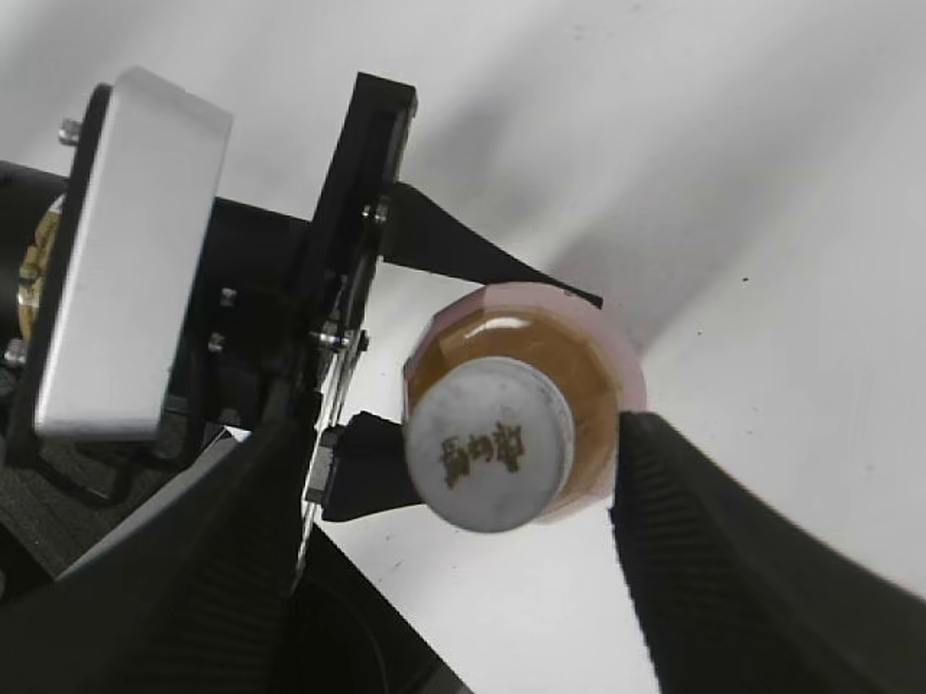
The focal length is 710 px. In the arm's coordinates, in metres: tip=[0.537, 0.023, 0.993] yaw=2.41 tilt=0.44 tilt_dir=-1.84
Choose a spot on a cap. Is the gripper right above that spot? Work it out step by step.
Cap: at (489, 446)
Spot straight below the gripper: (468, 457)
Offset right in the picture ≈ 0.004 m
Offset up in the picture ≈ 0.002 m
Picture right, in the arm's axes = (cos(yaw), sin(yaw)) = (cos(2.41), sin(2.41)) = (-0.744, 0.668)
Picture up, in the arm's axes = (-sin(yaw), cos(yaw)) = (-0.668, -0.744)
Move = offset right * picture right + offset up * picture up = 0.004 * (-0.744, 0.668) + 0.002 * (-0.668, -0.744) = (-0.004, 0.001) m
Target = tip + move = (0.537, 0.023) + (-0.004, 0.001) = (0.533, 0.024) m
Length of the move = sqrt((-0.004)^2 + 0.001^2) = 0.004 m
Lined up (within 0.02 m)? 0.004 < 0.02, so yes
